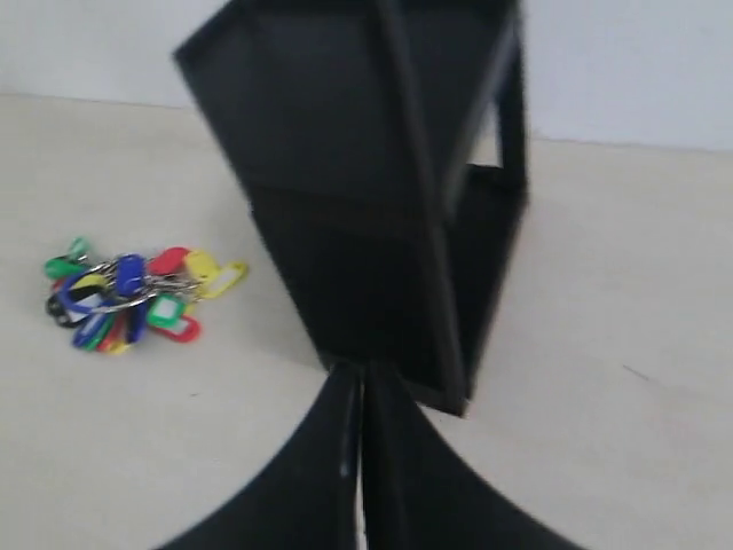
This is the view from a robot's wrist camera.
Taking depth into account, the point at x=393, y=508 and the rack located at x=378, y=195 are 0.204 m apart.
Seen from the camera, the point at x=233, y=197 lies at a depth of 0.589 m.
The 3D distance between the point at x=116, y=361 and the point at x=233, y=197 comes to 0.206 m.
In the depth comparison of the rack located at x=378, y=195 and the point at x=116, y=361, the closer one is the rack located at x=378, y=195.
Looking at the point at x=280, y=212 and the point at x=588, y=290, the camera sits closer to the point at x=280, y=212.
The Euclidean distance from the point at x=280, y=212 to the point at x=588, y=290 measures 0.254 m.
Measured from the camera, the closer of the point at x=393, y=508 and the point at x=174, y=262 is the point at x=393, y=508.
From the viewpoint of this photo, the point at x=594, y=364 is 0.382 m away.
